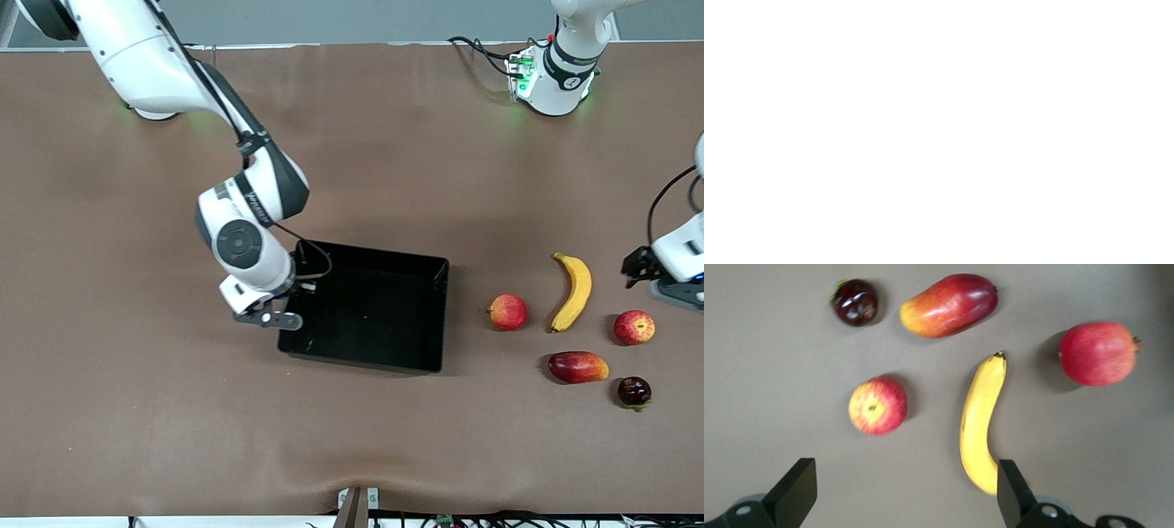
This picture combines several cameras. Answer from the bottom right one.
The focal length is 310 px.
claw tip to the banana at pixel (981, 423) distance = 9.4 in.
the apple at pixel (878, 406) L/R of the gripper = Left.
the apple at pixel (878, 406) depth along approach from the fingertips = 8.3 in.
